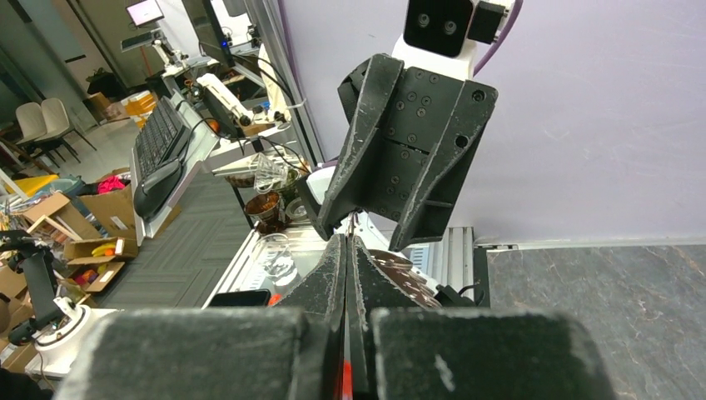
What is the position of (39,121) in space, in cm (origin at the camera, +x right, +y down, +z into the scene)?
(-368.3, -93.7, 419.2)

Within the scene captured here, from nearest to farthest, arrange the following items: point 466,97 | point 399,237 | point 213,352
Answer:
point 213,352
point 399,237
point 466,97

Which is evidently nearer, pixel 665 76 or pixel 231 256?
pixel 665 76

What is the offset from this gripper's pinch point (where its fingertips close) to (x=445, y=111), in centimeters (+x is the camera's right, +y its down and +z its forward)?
(6.3, -7.5, 8.2)

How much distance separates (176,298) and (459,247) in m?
1.90

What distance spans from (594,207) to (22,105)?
5.61m

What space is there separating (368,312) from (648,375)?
61.3 cm

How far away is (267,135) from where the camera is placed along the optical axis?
2.341 ft

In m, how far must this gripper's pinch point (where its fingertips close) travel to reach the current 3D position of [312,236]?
0.79

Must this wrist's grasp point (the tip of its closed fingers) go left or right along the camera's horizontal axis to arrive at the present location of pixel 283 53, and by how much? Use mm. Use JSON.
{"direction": "left", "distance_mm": 118}

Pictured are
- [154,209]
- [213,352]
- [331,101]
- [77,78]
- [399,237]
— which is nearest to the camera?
[213,352]

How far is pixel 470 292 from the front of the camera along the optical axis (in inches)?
26.07

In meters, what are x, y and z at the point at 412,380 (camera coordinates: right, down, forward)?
(0.005, 0.015, 0.030)

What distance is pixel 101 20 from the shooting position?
4542mm

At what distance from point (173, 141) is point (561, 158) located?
0.68m

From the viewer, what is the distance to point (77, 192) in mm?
2812

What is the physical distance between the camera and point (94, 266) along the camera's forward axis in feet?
7.99

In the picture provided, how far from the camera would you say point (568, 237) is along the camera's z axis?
2.453 feet

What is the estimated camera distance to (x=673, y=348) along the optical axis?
0.50 m

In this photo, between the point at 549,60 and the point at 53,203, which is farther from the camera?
the point at 53,203

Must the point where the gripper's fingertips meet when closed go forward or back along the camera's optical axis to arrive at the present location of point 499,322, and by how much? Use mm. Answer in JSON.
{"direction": "back", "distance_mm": 116}

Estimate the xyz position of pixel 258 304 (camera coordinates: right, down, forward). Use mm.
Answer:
(-198, 221, 762)

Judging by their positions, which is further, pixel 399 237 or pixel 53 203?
pixel 53 203

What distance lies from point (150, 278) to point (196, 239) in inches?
15.33

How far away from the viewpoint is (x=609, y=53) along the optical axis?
1.748 feet

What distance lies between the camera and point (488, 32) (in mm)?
227

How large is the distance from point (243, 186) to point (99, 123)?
15.236 feet
